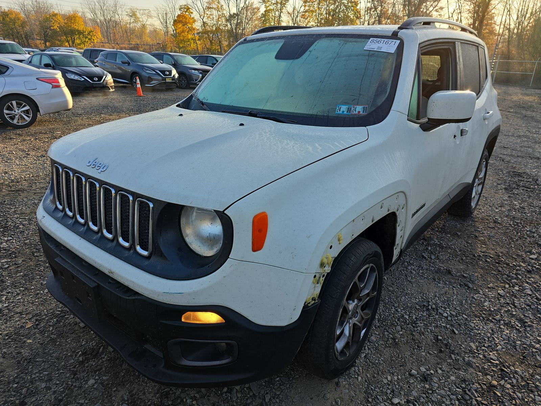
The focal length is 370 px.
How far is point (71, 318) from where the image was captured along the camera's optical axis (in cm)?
255

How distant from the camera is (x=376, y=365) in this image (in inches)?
89.3

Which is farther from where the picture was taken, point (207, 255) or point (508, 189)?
point (508, 189)

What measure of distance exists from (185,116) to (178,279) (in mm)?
1380

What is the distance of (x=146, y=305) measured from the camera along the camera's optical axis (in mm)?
1523

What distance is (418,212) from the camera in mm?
2588

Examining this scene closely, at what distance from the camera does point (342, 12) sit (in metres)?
33.6

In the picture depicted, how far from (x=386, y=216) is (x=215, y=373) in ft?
4.10

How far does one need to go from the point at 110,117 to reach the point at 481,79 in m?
8.67

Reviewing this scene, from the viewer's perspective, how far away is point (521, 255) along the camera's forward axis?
362cm

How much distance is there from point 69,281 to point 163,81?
48.4ft

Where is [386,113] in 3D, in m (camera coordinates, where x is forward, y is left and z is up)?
(2.19, -0.69, 0.53)

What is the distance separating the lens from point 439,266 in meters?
3.40

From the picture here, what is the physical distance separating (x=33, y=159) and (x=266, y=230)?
6050 millimetres

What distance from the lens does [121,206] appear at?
5.49 ft

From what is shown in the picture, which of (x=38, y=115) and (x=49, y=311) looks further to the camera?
(x=38, y=115)

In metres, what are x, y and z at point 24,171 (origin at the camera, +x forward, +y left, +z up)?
(5.46, 3.64, 0.47)

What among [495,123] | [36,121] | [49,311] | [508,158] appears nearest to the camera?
[49,311]

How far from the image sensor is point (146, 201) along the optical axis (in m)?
1.56

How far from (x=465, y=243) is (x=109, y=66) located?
1648 centimetres

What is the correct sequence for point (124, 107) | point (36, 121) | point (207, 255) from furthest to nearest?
point (124, 107) > point (36, 121) > point (207, 255)

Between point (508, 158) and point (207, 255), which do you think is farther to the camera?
point (508, 158)

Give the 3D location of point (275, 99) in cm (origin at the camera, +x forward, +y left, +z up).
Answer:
(252, -3, 71)
